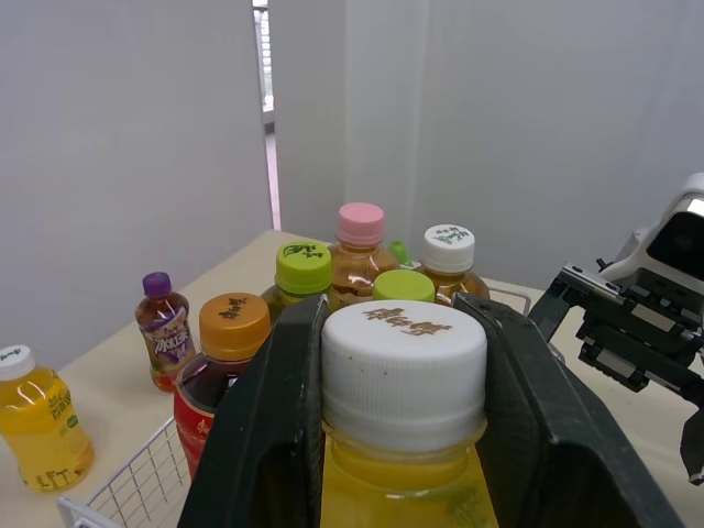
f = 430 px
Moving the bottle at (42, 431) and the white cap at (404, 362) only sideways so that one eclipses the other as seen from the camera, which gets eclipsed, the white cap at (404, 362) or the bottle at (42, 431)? the bottle
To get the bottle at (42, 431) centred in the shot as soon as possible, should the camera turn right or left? left
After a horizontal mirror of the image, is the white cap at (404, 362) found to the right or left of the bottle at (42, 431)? left
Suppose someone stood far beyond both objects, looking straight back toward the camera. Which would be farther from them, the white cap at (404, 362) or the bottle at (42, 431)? the white cap
